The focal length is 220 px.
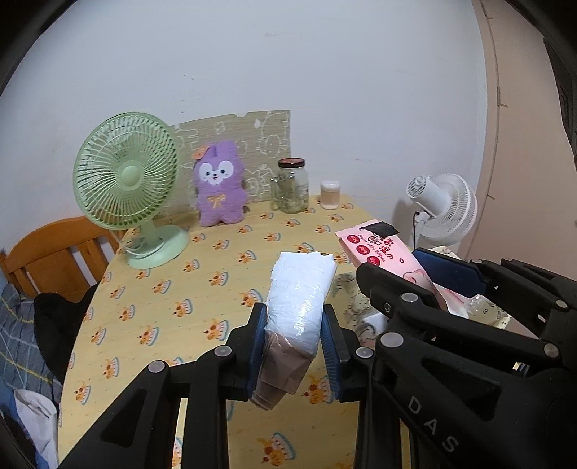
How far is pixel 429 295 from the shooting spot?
3.09 inches

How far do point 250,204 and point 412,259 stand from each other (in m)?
0.598

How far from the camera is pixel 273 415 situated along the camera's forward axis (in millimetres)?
194

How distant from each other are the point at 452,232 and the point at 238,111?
0.760 m

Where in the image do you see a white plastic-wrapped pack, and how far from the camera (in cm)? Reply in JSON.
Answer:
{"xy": [301, 292], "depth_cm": 11.5}

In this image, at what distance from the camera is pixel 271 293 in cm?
11.7

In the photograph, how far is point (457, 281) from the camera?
99 mm

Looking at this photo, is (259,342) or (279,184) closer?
(259,342)

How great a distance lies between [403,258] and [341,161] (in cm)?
62.6

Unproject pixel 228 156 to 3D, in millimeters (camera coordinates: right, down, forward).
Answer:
(-160, -248, 522)

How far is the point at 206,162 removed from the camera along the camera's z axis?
1.678 feet

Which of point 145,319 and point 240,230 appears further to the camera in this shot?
point 240,230

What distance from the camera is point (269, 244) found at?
476 mm

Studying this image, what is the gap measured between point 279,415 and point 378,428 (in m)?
0.206

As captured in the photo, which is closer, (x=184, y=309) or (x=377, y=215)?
(x=184, y=309)

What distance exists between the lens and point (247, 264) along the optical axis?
1.384 feet

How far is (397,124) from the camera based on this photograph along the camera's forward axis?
0.636 m

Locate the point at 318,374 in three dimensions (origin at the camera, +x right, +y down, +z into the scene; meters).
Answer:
(0.033, 0.146, 0.237)
